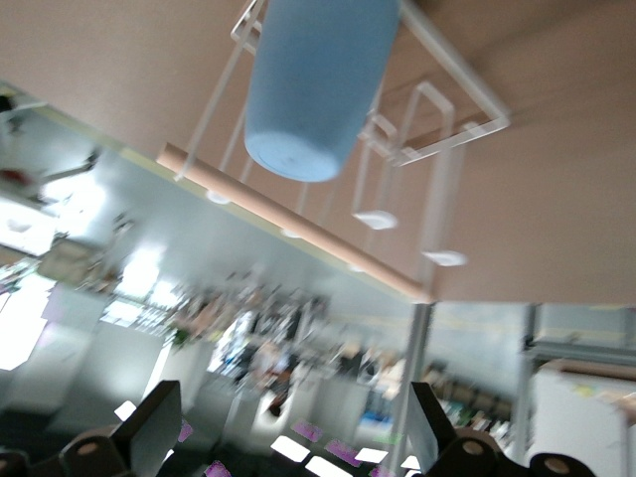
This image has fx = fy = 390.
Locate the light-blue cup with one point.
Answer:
313,79
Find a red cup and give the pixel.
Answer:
I can't see the red cup here.
